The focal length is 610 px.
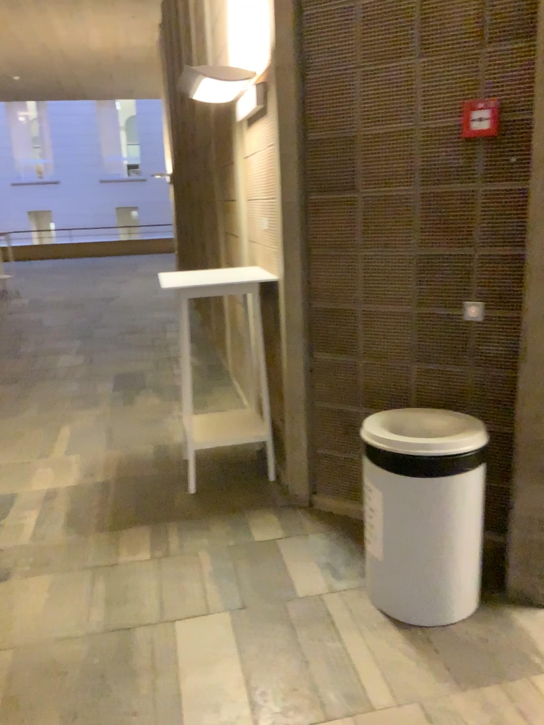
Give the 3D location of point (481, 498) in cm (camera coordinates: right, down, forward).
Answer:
(82, 56, 236)

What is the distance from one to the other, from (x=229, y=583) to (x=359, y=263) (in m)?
1.50

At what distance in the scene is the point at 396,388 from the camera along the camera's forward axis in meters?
2.81

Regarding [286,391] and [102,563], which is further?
[286,391]

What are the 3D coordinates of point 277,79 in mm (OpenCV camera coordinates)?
(31, -1232, 2711)

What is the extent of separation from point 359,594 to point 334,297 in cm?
130

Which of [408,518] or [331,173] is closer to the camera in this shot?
[408,518]

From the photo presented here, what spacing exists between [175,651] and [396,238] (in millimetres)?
1864

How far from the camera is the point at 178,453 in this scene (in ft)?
12.8

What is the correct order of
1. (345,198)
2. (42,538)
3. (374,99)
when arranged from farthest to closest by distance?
(42,538) → (345,198) → (374,99)

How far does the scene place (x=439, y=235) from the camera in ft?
8.32

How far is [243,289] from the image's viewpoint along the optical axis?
10.4 ft

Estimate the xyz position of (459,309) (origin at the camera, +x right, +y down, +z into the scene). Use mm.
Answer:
(797, -194, 2566)

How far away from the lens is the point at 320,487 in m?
3.14

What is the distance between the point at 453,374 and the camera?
2.64 meters

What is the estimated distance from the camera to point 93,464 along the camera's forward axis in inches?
149

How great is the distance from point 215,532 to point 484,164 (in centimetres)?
204

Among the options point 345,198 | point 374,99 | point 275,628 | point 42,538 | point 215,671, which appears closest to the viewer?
point 215,671

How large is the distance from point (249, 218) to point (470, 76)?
1534 mm

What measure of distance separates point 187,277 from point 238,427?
1.05m

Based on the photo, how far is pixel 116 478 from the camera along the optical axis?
3.58 metres

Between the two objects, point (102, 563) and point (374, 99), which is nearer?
point (374, 99)

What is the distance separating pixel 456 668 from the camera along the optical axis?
6.76 feet
